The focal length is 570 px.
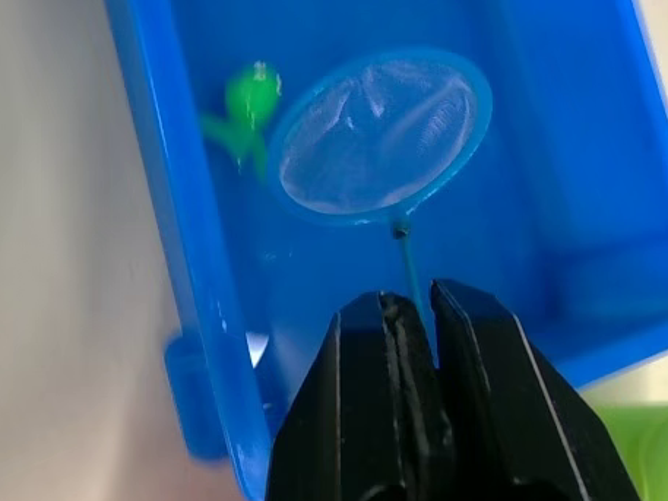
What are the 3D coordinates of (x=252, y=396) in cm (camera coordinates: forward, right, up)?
(14.7, -2.1, -3.8)

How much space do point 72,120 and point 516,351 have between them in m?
0.18

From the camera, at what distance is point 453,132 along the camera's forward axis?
19.1 centimetres

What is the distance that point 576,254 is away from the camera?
0.26m

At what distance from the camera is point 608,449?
0.193 ft

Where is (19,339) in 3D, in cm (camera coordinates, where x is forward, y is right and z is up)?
(18.1, -9.8, -2.8)

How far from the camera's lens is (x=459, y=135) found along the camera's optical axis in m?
0.19

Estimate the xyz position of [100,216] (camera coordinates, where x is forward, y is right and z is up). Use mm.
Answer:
(198, -79, 11)

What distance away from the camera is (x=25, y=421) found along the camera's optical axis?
0.18 meters

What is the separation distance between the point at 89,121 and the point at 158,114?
0.07 m

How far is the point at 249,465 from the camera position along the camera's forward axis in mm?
145

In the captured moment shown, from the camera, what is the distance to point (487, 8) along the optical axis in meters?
0.28

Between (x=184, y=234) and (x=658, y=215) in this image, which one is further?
(x=658, y=215)

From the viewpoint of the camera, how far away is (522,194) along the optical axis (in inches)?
10.64

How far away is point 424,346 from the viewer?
73 mm

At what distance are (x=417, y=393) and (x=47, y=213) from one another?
0.548 feet

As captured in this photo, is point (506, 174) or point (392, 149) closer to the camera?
point (392, 149)

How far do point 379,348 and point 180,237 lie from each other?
9.7 cm

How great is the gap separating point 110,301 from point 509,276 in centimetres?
16.7

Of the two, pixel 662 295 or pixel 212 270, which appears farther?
pixel 662 295

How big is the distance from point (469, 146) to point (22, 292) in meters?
0.15
